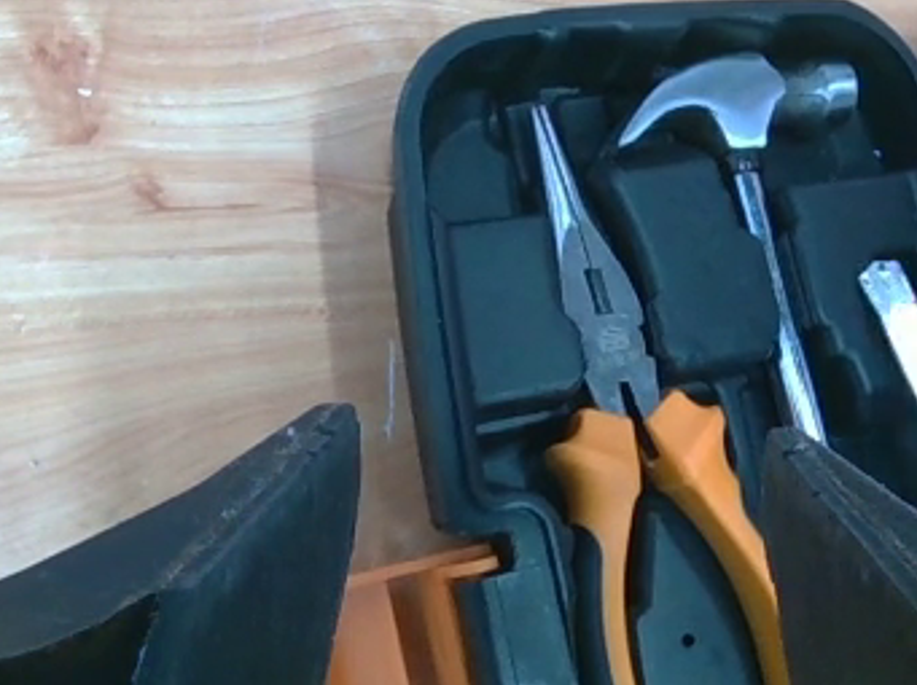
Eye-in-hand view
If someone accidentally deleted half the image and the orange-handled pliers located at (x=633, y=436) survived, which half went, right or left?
Left.
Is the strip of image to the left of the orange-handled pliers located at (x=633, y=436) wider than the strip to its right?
Yes.
